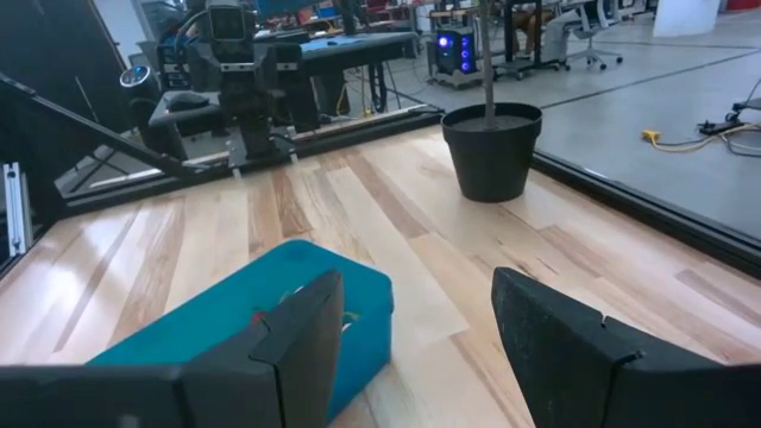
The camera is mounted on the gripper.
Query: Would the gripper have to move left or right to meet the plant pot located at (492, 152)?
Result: right
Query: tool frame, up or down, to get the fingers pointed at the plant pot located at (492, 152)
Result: down
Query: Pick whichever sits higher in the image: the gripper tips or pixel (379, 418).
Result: the gripper tips
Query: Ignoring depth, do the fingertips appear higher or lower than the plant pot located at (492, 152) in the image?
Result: lower
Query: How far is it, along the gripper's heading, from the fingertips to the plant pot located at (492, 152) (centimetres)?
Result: 35.4 centimetres
